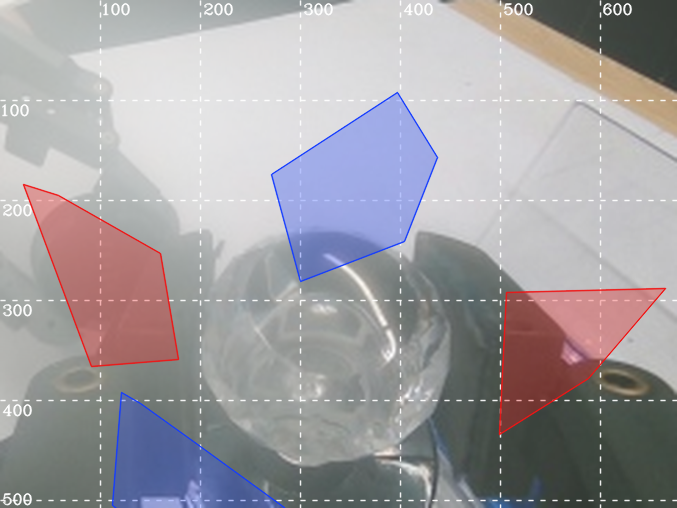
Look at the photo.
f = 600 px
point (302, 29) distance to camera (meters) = 0.51
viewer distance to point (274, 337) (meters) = 0.09
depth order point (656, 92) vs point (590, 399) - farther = point (656, 92)
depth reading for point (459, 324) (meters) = 0.09
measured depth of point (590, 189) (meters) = 0.27
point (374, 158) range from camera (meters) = 0.38
